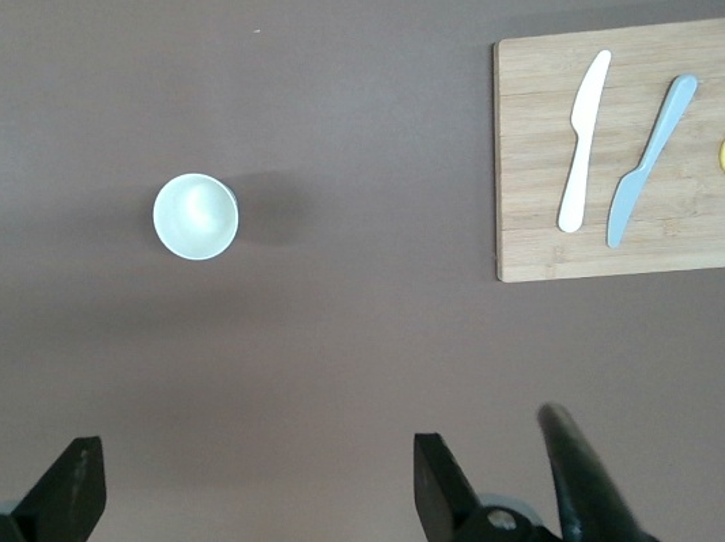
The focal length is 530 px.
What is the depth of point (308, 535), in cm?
61.5
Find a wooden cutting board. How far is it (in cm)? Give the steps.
Pixel: (610, 154)
Opposite edges: (608, 30), (611, 275)
Span in pixels = √((611 - 608)² + (275 - 30)²) = 245 px
Actual span ≈ 23.8 cm
Distance from the camera = focal length × actual span / span in pixels = 530 × 23.8 / 245 = 51.5 cm
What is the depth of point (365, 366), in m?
0.57
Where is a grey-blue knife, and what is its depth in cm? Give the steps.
Pixel: (650, 162)
Opposite edges: (606, 237), (688, 75)
Span in pixels = √((688 - 606)² + (237 - 75)²) = 182 px
Actual span ≈ 16.7 cm
Distance from the camera = focal length × actual span / span in pixels = 530 × 16.7 / 182 = 48.6 cm
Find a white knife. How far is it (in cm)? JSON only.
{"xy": [582, 141], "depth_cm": 50.9}
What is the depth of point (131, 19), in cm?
51.6
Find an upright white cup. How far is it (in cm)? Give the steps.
Pixel: (196, 216)
Opposite edges: (195, 174), (195, 260)
Span in pixels = 260 - 174 = 86 px
Actual span ≈ 8.2 cm
Distance from the camera = focal length × actual span / span in pixels = 530 × 8.2 / 86 = 50.5 cm
